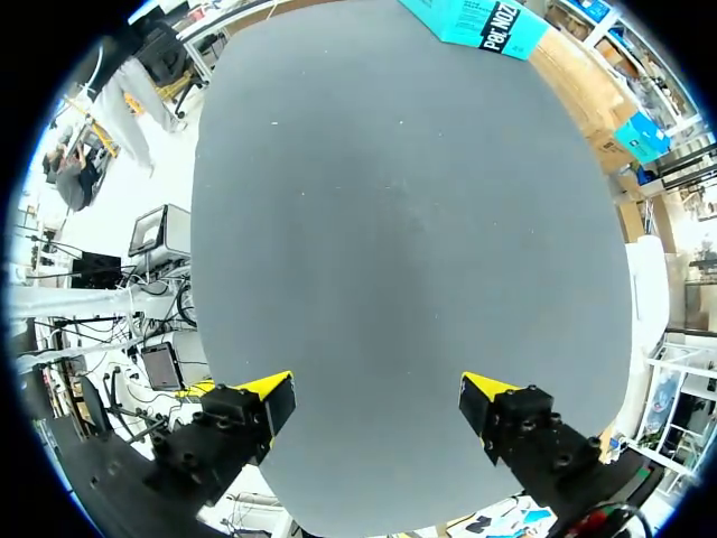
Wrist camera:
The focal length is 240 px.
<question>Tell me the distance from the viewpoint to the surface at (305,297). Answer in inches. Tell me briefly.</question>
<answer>The surface at (305,297) lies at roughly 9.0 in from the camera.</answer>
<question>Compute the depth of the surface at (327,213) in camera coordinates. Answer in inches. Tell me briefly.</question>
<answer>Measured from the camera, the surface at (327,213) is 9.1 in away.</answer>
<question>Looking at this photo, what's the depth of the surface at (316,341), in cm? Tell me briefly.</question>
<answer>Along the camera's viewing axis, the surface at (316,341) is 22.6 cm out.</answer>
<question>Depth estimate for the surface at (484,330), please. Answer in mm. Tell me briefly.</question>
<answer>The distance between the lens and the surface at (484,330) is 230 mm.</answer>
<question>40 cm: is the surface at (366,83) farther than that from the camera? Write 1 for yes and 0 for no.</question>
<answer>0</answer>
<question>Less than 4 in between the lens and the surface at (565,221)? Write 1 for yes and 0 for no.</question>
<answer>0</answer>
